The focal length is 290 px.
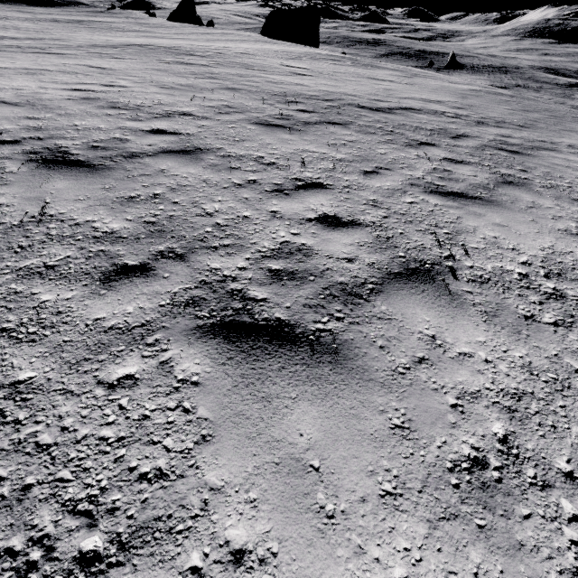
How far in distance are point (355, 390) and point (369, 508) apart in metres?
0.63

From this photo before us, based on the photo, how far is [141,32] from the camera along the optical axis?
43750mm

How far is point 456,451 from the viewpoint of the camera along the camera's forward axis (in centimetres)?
168

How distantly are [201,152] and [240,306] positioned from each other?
3625mm

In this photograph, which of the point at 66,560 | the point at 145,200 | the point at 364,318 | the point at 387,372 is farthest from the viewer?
the point at 145,200

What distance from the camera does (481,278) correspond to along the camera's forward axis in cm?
296

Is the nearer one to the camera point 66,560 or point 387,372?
point 66,560

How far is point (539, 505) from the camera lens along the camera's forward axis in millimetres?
1513

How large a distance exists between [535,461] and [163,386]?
2247mm

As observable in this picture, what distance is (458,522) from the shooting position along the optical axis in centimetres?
143

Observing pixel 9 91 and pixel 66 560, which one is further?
pixel 9 91

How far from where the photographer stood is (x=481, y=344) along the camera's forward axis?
2303 millimetres

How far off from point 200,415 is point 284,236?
206 centimetres

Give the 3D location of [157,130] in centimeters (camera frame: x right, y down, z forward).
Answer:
(-248, -300, 546)

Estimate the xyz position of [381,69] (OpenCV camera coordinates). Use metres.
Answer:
(6.62, -15.73, 20.67)

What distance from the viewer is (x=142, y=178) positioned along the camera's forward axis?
3.95m

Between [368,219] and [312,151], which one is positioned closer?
[368,219]

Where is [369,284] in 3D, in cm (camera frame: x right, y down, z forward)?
(76, -4, 272)

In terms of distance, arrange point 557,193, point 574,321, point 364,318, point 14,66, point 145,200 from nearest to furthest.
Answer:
1. point 364,318
2. point 574,321
3. point 145,200
4. point 557,193
5. point 14,66

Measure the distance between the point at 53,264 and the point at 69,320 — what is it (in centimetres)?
78

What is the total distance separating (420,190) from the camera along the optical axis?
4590mm

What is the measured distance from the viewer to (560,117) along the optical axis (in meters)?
12.2

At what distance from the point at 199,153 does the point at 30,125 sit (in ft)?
10.3
